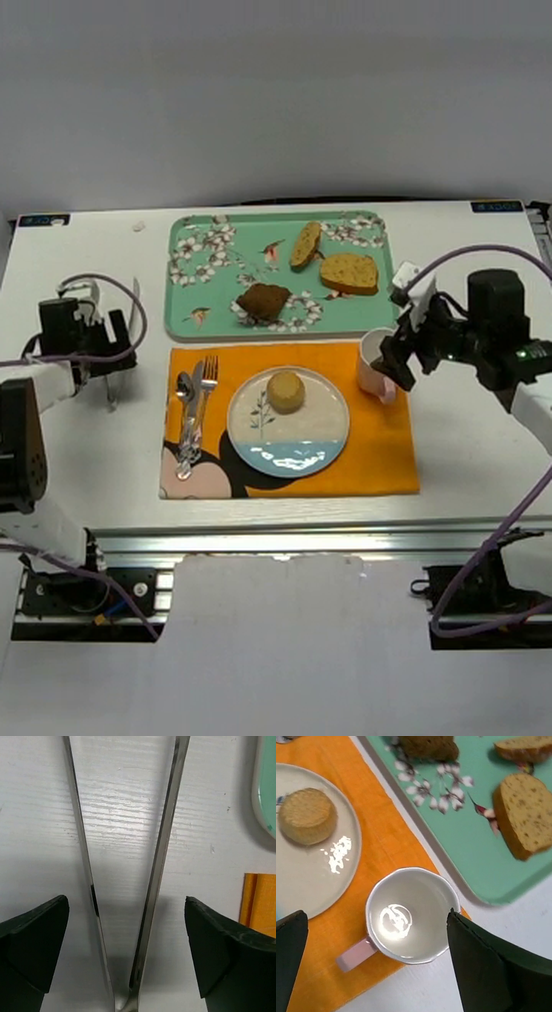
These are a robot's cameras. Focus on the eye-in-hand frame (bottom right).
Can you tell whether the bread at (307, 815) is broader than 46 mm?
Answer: Yes.
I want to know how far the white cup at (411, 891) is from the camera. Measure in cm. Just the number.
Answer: 26.3
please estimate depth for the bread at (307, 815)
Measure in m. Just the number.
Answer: 0.290
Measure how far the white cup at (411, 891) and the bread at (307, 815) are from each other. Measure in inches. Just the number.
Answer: 5.7
